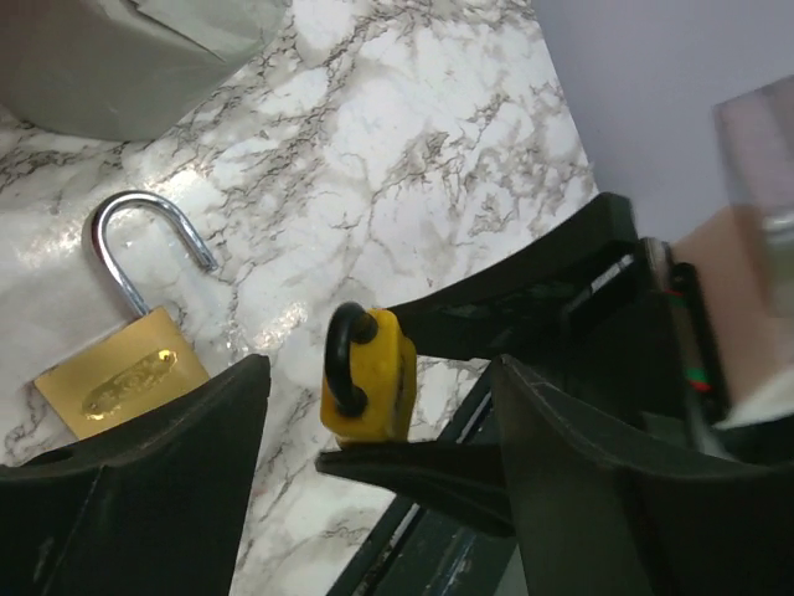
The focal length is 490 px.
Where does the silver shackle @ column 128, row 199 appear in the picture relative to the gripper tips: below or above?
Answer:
Above
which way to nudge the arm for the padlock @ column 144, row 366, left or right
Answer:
left
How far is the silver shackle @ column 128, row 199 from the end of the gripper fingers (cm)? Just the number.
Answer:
18.9
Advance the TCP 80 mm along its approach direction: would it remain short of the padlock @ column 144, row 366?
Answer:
No
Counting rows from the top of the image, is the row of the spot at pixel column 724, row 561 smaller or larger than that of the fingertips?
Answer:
Larger
